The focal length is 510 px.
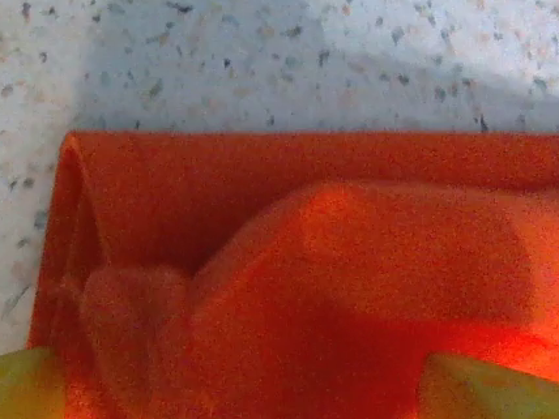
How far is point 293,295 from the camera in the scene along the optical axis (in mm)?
89

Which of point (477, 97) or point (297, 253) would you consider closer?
point (297, 253)

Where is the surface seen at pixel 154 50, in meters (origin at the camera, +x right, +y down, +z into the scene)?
(-0.025, -0.031, 0.097)

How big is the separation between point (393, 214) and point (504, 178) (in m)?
0.04

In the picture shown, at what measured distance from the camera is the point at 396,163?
107 millimetres

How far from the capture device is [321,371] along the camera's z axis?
3.74 inches

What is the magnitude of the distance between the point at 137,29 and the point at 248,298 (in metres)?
0.06

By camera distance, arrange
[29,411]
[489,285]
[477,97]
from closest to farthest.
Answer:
[29,411] < [489,285] < [477,97]

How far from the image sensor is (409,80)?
0.12 metres

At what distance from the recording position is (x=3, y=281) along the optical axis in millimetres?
91

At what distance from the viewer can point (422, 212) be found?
0.09m

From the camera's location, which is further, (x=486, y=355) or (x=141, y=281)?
(x=486, y=355)

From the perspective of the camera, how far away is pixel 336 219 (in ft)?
0.29

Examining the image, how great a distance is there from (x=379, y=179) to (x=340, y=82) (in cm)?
2.4

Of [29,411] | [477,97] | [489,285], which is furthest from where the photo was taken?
[477,97]

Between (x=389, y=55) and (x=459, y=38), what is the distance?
19 mm

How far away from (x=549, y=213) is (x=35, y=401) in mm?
100

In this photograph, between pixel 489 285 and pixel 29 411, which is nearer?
pixel 29 411

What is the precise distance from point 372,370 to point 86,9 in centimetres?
8.7

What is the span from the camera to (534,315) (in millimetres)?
102

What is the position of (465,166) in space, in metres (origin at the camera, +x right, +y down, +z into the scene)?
(0.040, -0.009, 0.114)

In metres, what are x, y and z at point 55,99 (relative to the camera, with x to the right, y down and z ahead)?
(-0.042, -0.021, 0.092)

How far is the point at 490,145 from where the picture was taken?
117mm
